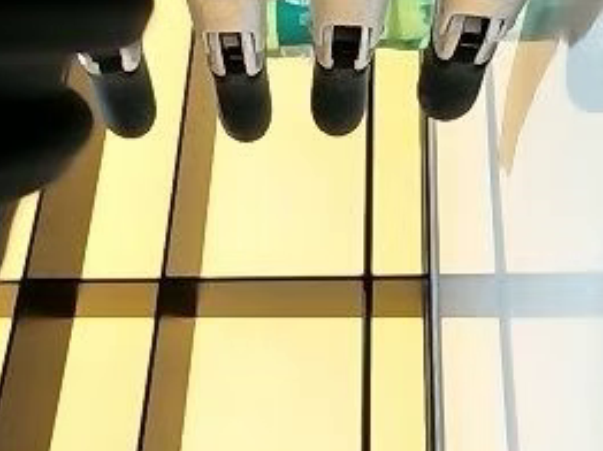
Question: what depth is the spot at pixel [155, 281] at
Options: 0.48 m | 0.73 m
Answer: 0.73 m

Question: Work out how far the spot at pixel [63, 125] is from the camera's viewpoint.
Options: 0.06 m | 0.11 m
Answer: 0.06 m

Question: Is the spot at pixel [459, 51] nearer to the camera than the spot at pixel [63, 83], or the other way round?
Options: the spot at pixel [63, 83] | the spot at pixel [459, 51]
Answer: the spot at pixel [63, 83]

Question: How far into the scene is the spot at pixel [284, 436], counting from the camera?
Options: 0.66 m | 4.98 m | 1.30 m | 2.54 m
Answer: 0.66 m

